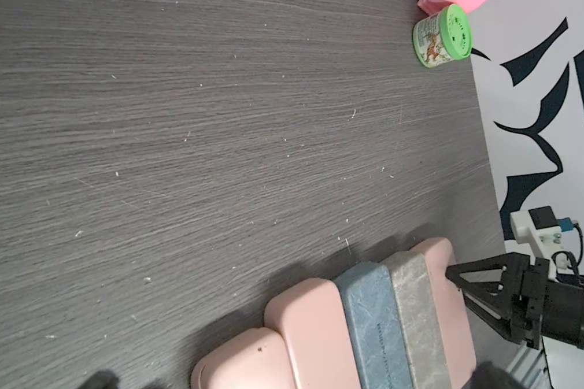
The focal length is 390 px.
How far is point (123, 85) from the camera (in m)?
0.271
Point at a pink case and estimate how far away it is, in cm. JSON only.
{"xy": [302, 315], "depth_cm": 31.4}
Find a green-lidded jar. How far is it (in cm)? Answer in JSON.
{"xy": [441, 34], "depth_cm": 50.4}
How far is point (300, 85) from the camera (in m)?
0.385
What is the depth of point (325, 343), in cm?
32.4
